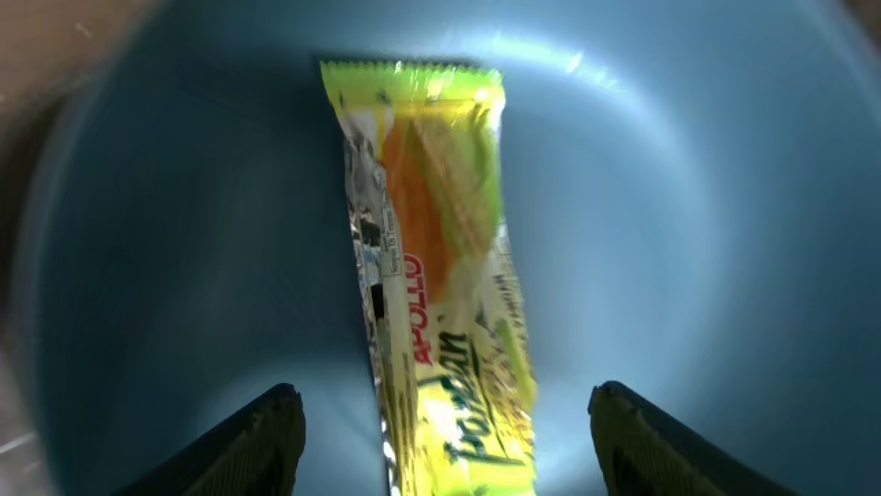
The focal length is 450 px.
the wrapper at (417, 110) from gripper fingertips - 0.074 m
